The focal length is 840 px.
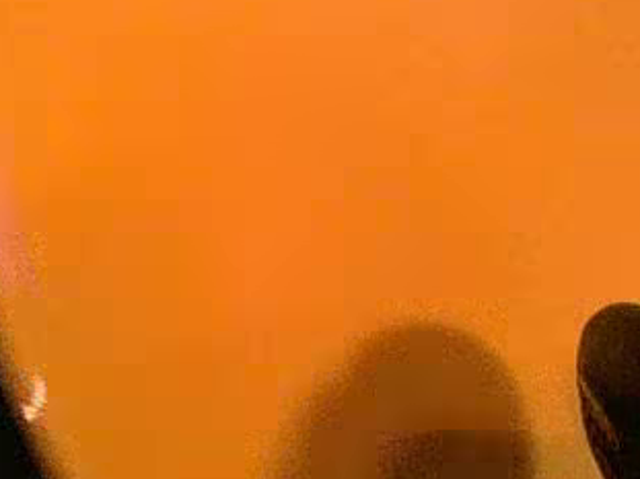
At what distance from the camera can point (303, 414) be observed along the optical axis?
0.093 meters

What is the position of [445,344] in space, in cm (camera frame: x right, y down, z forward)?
(1.6, 1.4, 10.8)

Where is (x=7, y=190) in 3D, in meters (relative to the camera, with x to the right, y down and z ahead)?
(-0.032, -0.005, 0.084)

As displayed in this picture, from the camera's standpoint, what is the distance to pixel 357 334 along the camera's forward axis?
0.337 ft

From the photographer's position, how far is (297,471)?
0.291ft

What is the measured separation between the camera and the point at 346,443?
0.309 feet

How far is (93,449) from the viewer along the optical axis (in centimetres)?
7.6

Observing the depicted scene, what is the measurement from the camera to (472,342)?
0.360ft

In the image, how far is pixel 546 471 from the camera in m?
0.105

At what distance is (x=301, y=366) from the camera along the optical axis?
0.316 ft

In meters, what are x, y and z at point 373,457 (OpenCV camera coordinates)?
(0.006, 0.025, 0.095)

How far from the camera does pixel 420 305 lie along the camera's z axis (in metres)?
0.109

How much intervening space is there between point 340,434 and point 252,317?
17 millimetres
